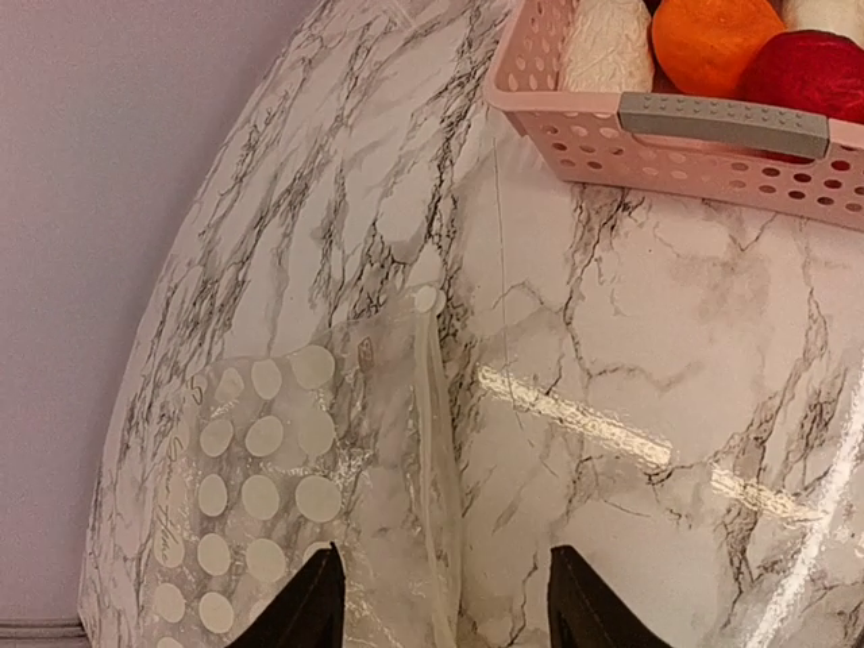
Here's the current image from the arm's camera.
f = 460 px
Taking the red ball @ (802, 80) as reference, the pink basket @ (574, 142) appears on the left side in the photo.
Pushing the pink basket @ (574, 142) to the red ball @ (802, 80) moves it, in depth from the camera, closer
